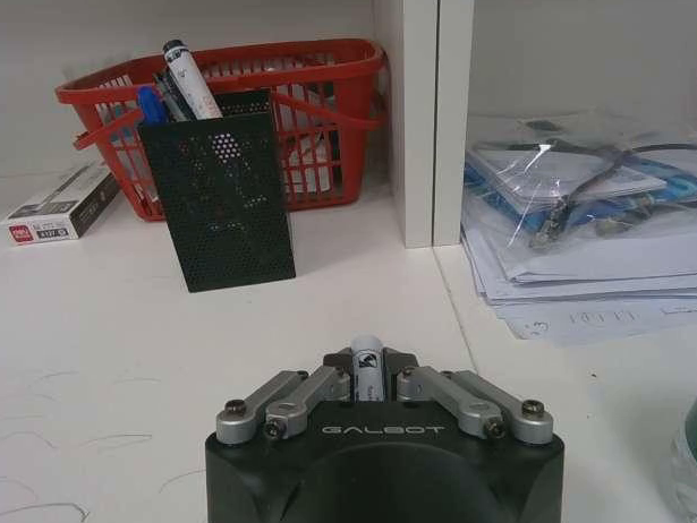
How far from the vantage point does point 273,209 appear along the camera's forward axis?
0.886 ft

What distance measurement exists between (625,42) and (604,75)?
0.03 meters

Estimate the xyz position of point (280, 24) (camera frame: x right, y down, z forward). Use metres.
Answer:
(-0.069, -0.242, 0.450)

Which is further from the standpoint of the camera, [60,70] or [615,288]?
[60,70]

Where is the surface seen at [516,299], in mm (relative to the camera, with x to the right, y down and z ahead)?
(96, 22, 255)

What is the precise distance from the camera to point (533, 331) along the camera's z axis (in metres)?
0.24

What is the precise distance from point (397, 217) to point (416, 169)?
78 mm

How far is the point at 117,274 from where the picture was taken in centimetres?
32.0

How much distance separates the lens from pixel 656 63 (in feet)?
1.57

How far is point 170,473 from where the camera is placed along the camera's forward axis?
18.4 cm

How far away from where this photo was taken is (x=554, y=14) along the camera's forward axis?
1.481 feet

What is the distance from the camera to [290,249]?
0.29 metres

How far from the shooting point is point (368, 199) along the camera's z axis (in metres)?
0.39

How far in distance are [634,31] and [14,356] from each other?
0.61 meters

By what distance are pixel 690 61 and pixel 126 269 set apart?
59.6cm

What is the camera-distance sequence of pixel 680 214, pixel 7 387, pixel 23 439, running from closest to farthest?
pixel 23 439, pixel 7 387, pixel 680 214

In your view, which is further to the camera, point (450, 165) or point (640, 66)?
point (640, 66)
